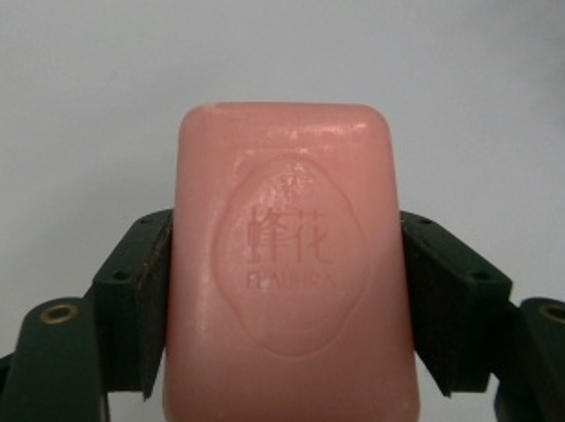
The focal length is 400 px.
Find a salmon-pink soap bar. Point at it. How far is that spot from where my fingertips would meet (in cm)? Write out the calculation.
Where the fingertips would meet: at (272, 242), depth ≈ 11.4 cm
Salmon-pink soap bar: at (290, 342), depth ≈ 7.7 cm
Ahead = object depth − fingertip depth = 7.7 − 11.4 = -3.7 cm
Right of the fingertips ≈ 0.1 cm
Down from the fingertips ≈ 1.7 cm
Total distance = √(ahead² + right² + down²) = √((-3.7)² + 0.1² + 1.7²) = 4.1 cm
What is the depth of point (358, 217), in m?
0.084
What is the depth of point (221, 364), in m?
0.076
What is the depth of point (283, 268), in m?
0.081
